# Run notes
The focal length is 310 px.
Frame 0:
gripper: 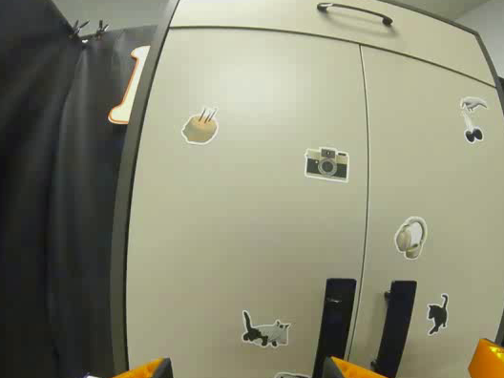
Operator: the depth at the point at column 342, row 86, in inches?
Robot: 13.4
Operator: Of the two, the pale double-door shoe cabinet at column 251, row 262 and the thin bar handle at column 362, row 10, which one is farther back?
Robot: thin bar handle
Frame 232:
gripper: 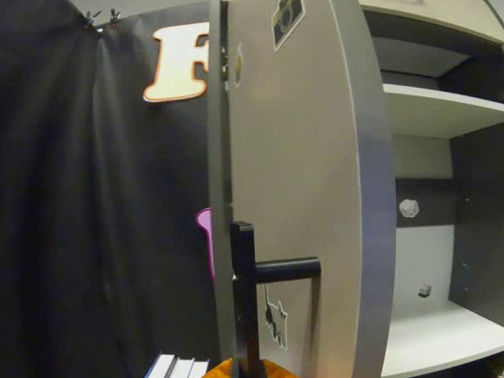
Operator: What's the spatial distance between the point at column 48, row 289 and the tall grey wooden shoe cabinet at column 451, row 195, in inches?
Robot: 38.4
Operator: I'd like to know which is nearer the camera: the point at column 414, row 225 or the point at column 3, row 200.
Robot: point at column 3, row 200
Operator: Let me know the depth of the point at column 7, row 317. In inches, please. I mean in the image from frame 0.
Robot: 19.9
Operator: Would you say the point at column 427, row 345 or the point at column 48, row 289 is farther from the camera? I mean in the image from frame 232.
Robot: point at column 48, row 289
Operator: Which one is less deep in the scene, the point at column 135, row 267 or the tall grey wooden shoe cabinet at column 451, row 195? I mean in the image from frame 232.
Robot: tall grey wooden shoe cabinet at column 451, row 195
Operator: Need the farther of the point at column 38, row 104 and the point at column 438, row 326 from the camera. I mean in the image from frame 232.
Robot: point at column 38, row 104
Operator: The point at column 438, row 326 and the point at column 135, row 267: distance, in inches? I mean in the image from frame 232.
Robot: 30.4
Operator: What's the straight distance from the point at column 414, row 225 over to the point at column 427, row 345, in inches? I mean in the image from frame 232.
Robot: 12.2
